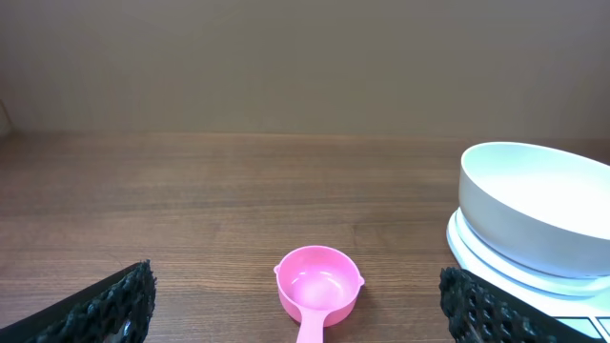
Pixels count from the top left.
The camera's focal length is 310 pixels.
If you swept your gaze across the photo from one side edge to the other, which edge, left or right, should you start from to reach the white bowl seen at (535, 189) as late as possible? left
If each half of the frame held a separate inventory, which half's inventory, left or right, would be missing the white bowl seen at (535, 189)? left
